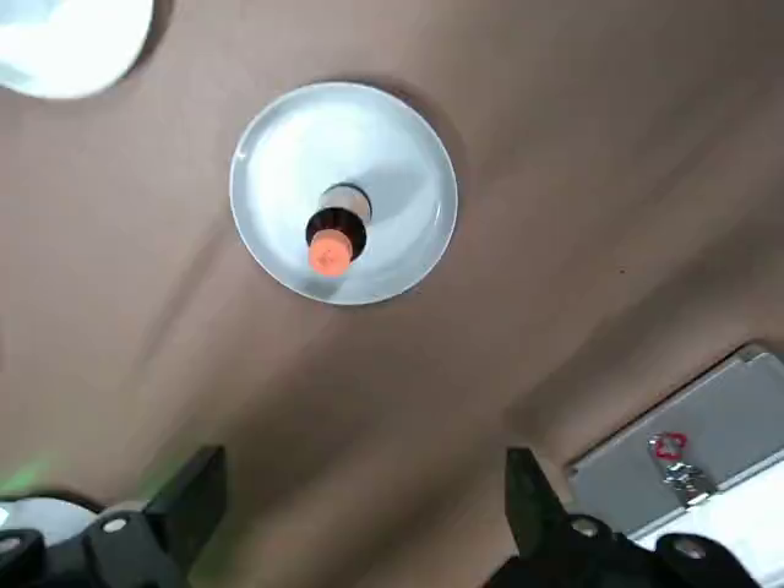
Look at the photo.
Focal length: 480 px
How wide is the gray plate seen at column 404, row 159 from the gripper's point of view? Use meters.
around 0.183 meters
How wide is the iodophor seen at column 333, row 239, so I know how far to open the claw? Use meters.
around 0.042 meters
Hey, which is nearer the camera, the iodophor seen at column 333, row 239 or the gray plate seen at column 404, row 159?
the iodophor
